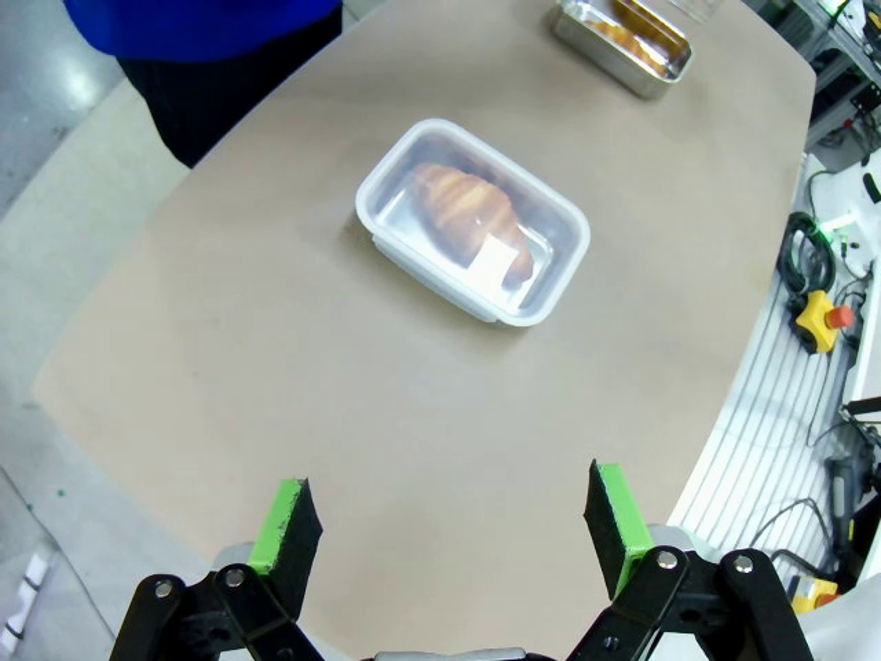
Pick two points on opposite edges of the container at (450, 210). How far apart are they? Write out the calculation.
True size ≈ 19.5 cm
Opposite edges: (379, 163), (564, 287)
Size in the image = √((564 - 379)² + (287 - 163)²) = 223 px
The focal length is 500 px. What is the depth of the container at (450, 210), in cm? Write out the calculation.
Depth = focal length · true size / size in the image = 500 · 19.5 / 223 = 43.7 cm
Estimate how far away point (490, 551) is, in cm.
42.2
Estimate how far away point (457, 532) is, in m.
0.421
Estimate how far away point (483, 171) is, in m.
0.451
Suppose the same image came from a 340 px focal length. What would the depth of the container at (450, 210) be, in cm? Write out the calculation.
Depth = focal length · true size / size in the image = 340 · 19.5 / 223 = 29.7 cm
